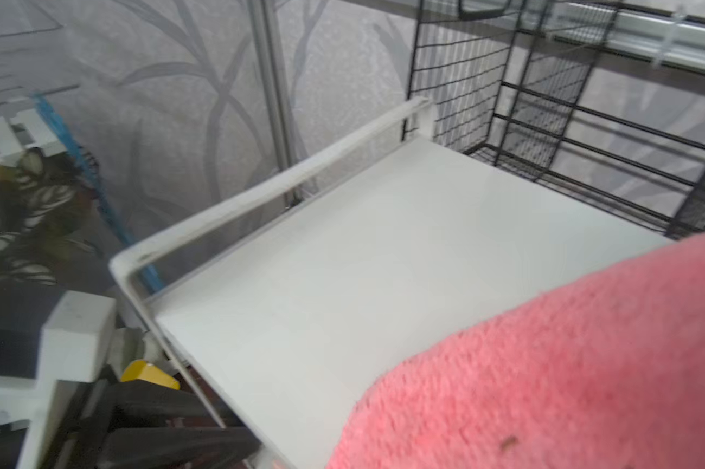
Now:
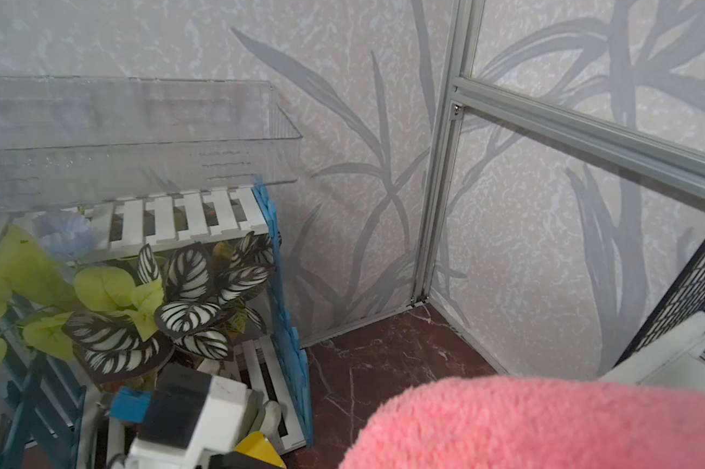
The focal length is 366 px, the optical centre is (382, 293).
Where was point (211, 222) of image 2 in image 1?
out of view
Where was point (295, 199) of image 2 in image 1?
[107, 117]
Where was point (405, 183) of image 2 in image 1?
[236, 79]
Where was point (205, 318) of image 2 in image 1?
[2, 245]
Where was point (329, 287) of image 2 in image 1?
[189, 211]
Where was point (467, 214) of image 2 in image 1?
[308, 100]
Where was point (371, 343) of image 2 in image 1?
hidden
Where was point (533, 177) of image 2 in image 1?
[350, 42]
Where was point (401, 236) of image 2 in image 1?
[251, 141]
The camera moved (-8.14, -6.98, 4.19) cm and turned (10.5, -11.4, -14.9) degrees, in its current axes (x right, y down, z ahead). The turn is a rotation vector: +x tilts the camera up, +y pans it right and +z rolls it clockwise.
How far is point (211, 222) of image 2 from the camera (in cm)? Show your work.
Match in image 1: out of view, so can't triangulate
Depth ≈ 43.0 cm
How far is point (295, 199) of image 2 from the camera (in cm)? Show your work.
Match in image 1: (107, 117)
Lens distortion: small, but non-square pixels can throw off triangulation
Depth ≈ 58.1 cm
